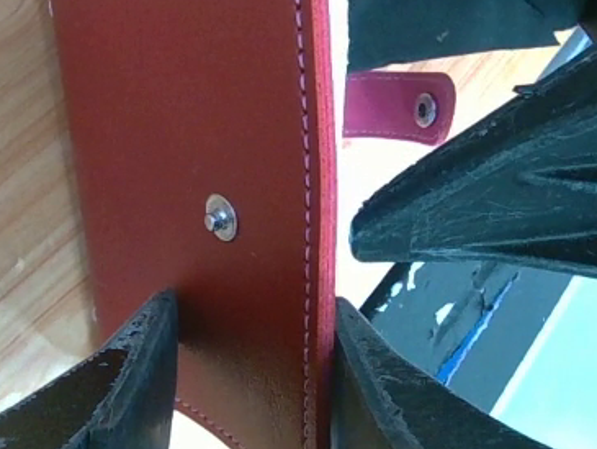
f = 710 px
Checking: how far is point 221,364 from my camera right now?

138 millimetres

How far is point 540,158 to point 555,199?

14 millimetres

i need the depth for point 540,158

128 millimetres

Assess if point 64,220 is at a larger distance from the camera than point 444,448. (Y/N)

Y

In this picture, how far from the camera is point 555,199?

138 millimetres

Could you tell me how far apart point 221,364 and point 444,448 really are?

70 millimetres

